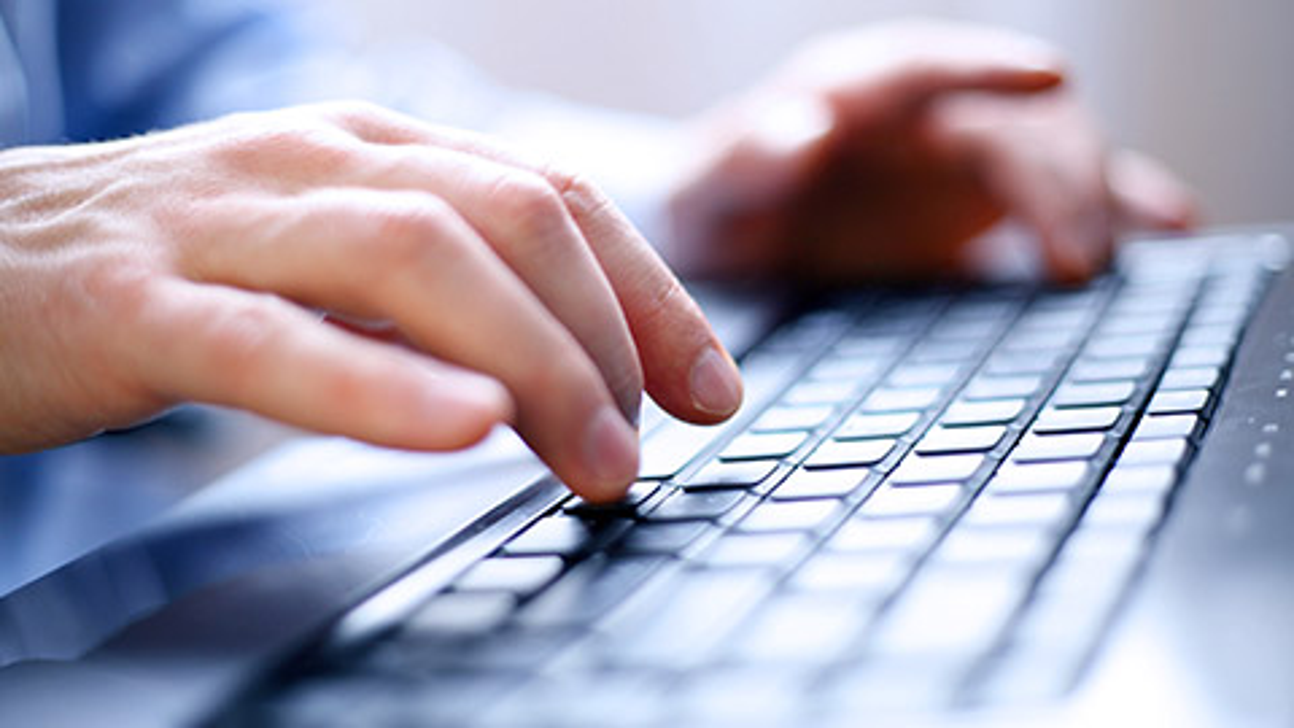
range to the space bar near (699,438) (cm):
47
